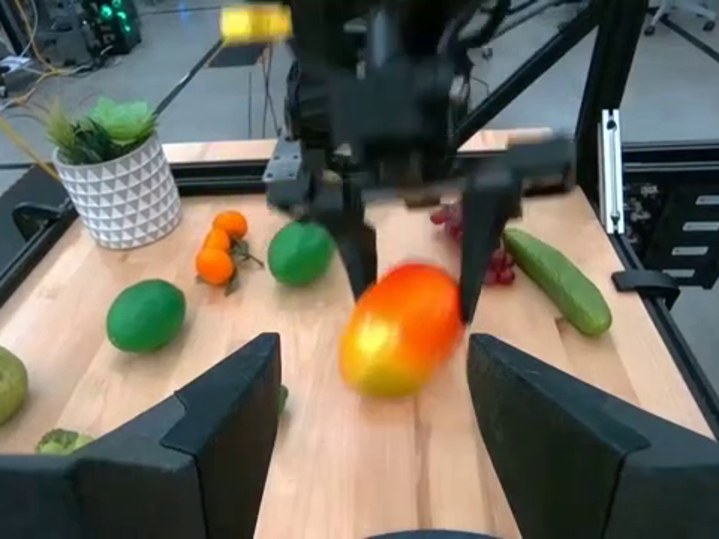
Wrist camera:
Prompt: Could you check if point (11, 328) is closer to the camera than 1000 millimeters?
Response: yes

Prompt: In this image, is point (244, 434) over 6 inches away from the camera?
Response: no

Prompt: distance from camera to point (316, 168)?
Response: 69.5 centimeters

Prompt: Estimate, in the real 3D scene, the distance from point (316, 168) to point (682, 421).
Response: 51.0 centimeters

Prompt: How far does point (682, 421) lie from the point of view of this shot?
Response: 40.3 centimeters

